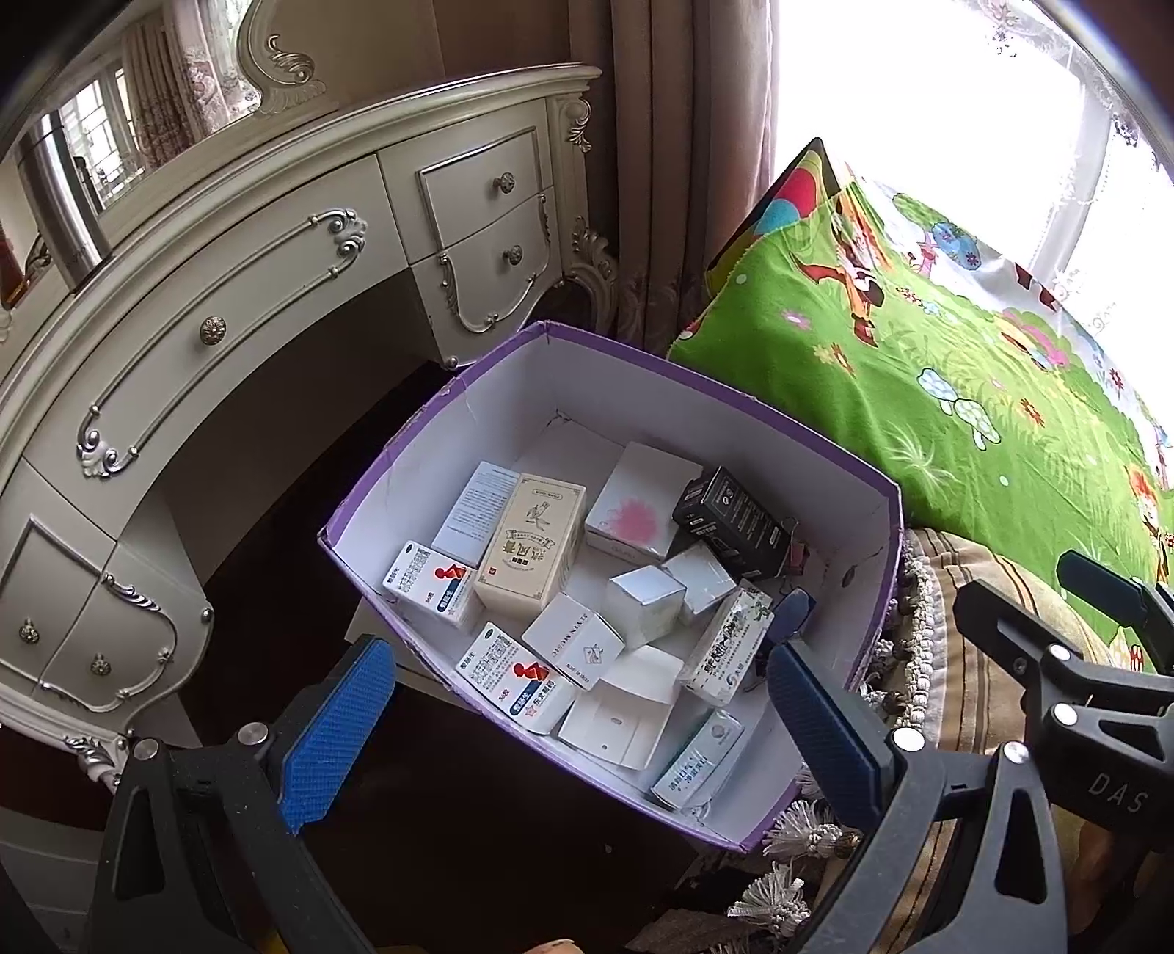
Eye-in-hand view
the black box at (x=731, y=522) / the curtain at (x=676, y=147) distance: 587 millimetres.
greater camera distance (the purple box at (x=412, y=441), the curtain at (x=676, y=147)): The curtain.
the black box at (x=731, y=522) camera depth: 297 millimetres.
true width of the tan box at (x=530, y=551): 55 millimetres.
